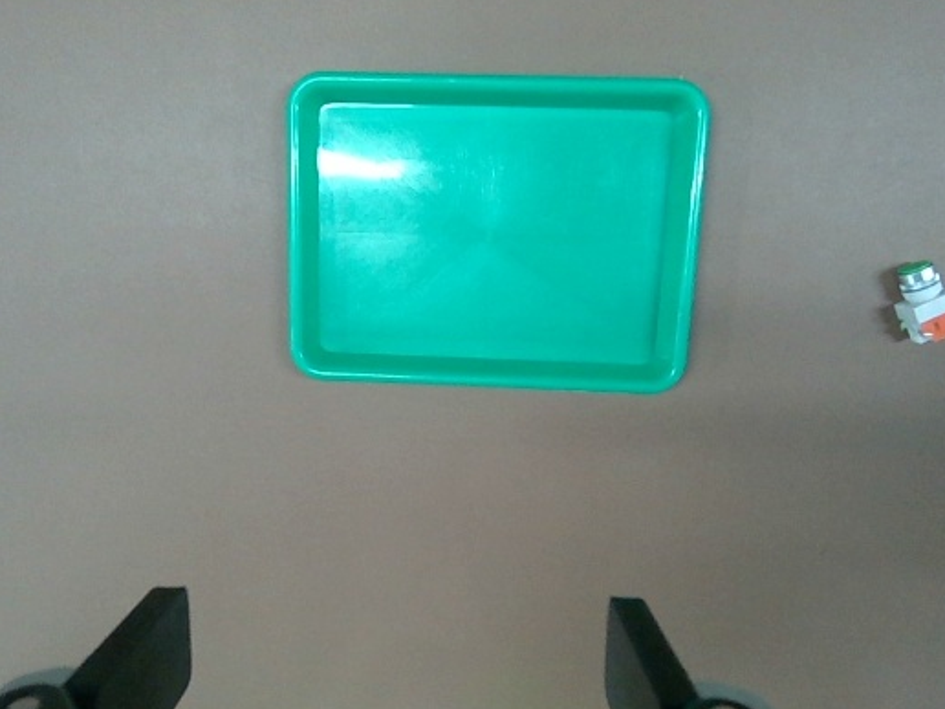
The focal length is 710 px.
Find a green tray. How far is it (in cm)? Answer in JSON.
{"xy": [497, 228], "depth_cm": 60.6}
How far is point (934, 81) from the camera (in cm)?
56.5
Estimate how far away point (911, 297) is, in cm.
57.6
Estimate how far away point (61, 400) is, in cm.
65.8
